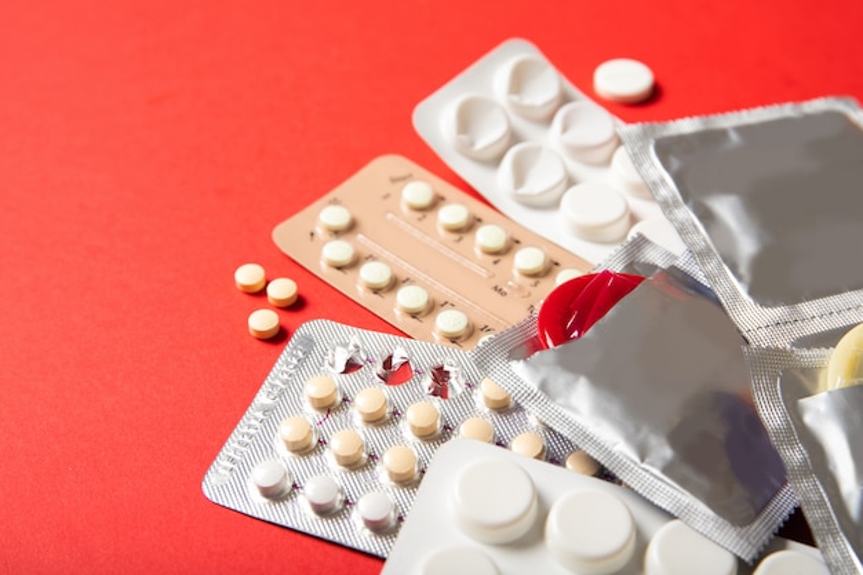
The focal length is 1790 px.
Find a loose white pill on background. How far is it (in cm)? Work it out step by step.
Pixel: (623, 80)
Opposite edges: (593, 77), (652, 83)
Apparent size = sqrt((652 - 593)^2 + (83 - 77)^2) = 59 px
Physical size ≈ 1.2 cm
Distance = focal length * physical size / apparent size = 1790 * 1.2 / 59 = 36.4 cm
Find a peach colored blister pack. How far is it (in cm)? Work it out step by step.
Pixel: (425, 253)
Opposite edges: (281, 222), (585, 272)
Apparent size = sqrt((585 - 281)^2 + (272 - 222)^2) = 308 px
Physical size ≈ 5.7 cm
Distance = focal length * physical size / apparent size = 1790 * 5.7 / 308 = 33.1 cm
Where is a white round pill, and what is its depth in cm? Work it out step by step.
Pixel: (494, 501)
Opposite edges: (461, 470), (527, 531)
Apparent size = sqrt((527 - 461)^2 + (531 - 470)^2) = 90 px
Physical size ≈ 1.3 cm
Distance = focal length * physical size / apparent size = 1790 * 1.3 / 90 = 25.9 cm
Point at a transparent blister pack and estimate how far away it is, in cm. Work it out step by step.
Pixel: (363, 433)
Opposite edges: (208, 469), (520, 406)
Apparent size = sqrt((520 - 208)^2 + (469 - 406)^2) = 318 px
Physical size ≈ 5.2 cm
Distance = focal length * physical size / apparent size = 1790 * 5.2 / 318 = 29.3 cm
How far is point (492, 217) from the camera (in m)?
0.336
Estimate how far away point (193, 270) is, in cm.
33.2
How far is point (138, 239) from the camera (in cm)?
33.9
